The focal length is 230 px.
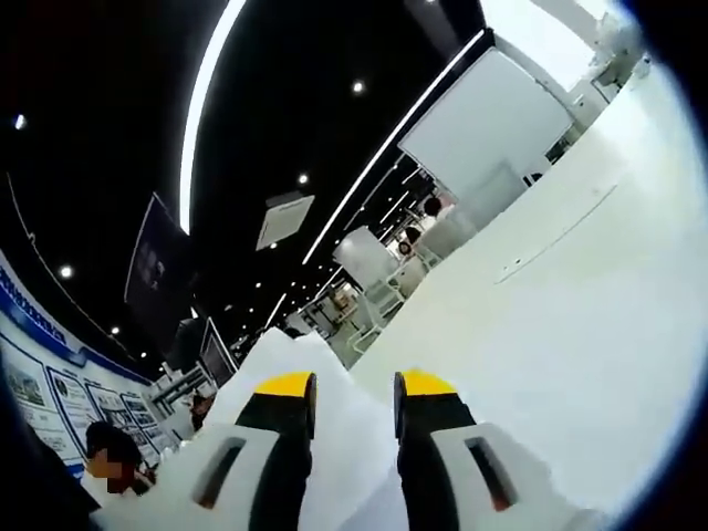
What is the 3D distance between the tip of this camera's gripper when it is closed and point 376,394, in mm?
286

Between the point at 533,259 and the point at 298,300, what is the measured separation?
5.056 metres

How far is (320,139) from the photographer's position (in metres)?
3.069

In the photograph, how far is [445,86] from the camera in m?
3.314

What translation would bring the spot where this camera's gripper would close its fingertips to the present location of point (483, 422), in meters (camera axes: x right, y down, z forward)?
(0.096, 0.072, 0.013)

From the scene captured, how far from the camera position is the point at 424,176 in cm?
275.2

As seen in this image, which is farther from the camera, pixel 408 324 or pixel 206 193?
pixel 206 193

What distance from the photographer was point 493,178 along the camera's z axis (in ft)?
2.716

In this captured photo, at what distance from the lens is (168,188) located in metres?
1.813

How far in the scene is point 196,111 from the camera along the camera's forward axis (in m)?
1.079

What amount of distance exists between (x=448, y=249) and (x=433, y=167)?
3.110 ft

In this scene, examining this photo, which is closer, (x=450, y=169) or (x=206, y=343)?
(x=206, y=343)

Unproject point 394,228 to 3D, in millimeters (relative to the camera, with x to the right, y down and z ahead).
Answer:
(816, -832, 4706)

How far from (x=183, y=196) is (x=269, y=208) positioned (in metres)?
1.395

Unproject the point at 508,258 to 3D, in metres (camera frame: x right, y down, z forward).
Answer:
(0.306, -0.021, 0.392)

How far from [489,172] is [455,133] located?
266mm

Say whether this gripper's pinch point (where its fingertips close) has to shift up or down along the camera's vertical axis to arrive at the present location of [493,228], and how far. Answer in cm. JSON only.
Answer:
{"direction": "up", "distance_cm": 19.6}

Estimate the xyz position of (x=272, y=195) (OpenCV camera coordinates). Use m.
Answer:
(-1.290, -1.159, 3.383)

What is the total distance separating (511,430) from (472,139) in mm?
1241

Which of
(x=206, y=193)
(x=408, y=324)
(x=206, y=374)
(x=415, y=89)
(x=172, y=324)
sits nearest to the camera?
(x=408, y=324)

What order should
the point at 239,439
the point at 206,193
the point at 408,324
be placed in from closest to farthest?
the point at 239,439 < the point at 408,324 < the point at 206,193

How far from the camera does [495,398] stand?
0.154 meters

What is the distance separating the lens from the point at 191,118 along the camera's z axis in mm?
1104

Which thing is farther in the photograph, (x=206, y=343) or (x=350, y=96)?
(x=350, y=96)

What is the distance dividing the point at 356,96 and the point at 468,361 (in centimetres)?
357.6

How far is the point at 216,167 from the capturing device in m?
2.199

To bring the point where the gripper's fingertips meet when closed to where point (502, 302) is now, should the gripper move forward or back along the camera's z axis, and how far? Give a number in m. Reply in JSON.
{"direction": "forward", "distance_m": 0.159}
